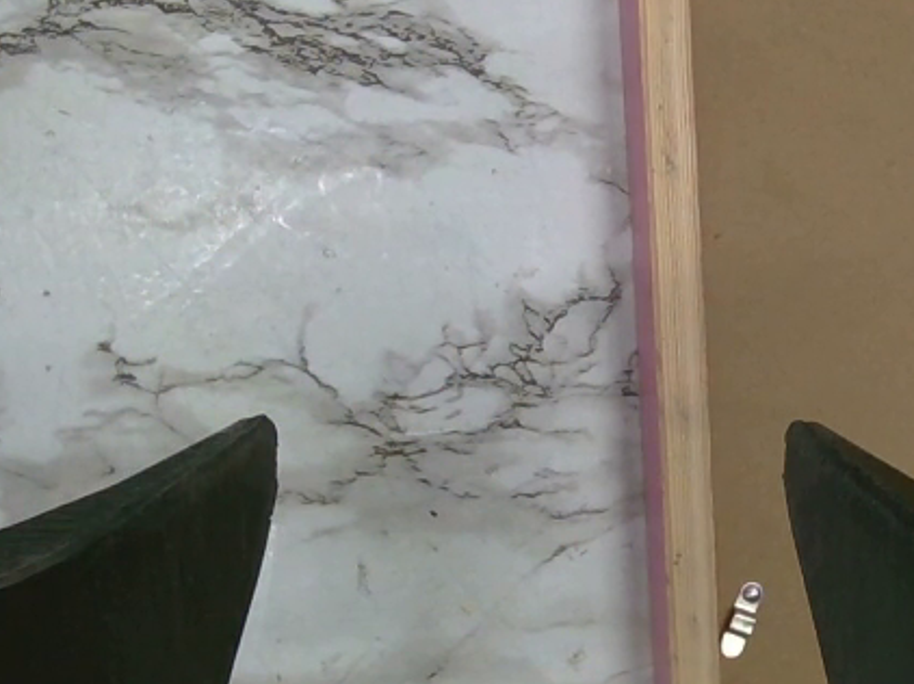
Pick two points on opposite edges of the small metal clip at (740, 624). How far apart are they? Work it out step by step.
Physical span ~ 2.5 cm
Opposite edges: (728, 657), (756, 582)
Span in the image = sqrt((756 - 728)**2 + (657 - 582)**2) = 80 px
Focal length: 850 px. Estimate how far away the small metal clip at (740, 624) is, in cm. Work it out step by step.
Distance = focal length * physical span / span in the image = 850 * 2.5 / 80 = 26.6 cm
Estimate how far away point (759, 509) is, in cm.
26.8
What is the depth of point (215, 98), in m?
0.23
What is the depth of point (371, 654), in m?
0.25
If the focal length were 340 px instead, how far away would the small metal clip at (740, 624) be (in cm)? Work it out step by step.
Distance = focal length * physical span / span in the image = 340 * 2.5 / 80 = 10.6 cm
